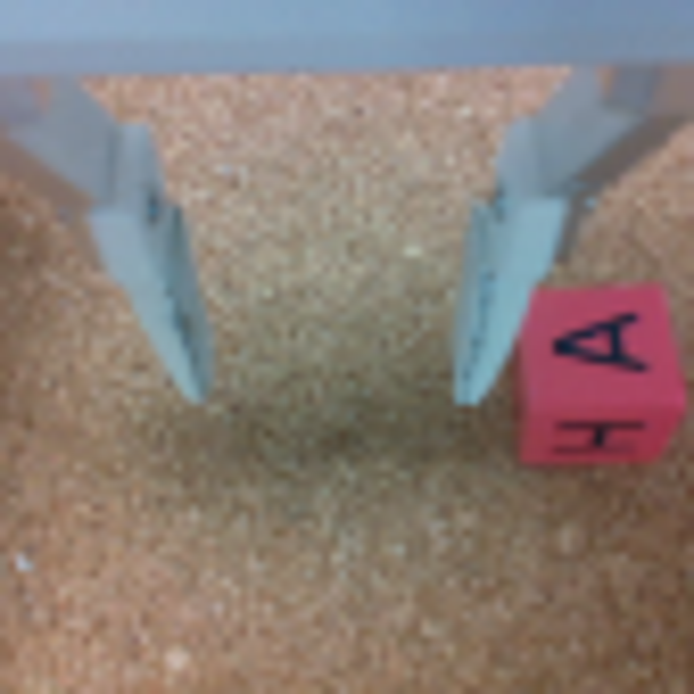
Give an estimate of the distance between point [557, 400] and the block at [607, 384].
About 1.2 centimetres.
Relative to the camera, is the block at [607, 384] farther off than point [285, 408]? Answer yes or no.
No.
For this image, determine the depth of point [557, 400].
About 20.3 centimetres.
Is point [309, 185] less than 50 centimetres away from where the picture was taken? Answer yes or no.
Yes.
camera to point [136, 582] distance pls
About 22.7 centimetres.
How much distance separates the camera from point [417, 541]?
About 22.5 centimetres.
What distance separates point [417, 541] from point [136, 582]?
About 7.4 centimetres.
